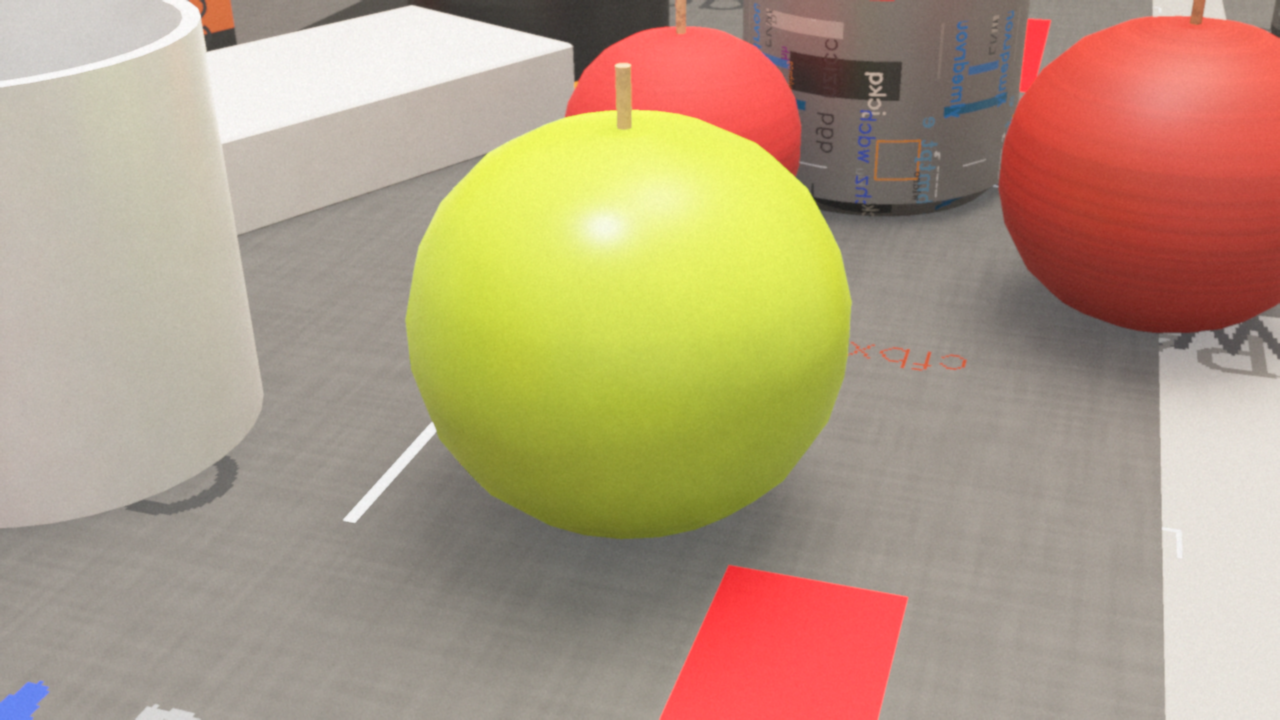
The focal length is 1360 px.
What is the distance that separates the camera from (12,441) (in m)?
0.238

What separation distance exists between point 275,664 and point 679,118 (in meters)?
0.110

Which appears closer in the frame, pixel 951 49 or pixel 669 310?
pixel 669 310

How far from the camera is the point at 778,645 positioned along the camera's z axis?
0.213 m

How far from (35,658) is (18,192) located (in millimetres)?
75

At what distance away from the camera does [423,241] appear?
22.9 centimetres

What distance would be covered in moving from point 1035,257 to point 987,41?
8.0 centimetres

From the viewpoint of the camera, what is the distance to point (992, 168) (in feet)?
1.217

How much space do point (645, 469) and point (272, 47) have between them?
283 mm

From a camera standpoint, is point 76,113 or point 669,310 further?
point 76,113

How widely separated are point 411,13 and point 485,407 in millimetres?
299

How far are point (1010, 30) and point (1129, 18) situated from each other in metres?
0.236

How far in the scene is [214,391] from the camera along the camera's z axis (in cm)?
26.1

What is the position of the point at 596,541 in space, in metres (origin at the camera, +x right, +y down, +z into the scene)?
(-0.008, 0.032, 0.239)

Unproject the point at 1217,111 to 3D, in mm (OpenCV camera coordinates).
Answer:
(113, -49, 266)

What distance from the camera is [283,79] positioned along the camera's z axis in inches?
15.87

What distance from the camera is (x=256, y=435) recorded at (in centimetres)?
27.4

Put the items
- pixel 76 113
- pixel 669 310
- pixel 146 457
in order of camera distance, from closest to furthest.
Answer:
1. pixel 669 310
2. pixel 76 113
3. pixel 146 457

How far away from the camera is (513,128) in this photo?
1.399 ft

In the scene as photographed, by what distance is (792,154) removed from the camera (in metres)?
0.331

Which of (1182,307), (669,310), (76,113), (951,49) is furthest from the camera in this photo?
(951,49)

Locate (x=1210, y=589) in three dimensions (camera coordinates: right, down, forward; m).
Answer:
(0.094, 0.038, 0.224)
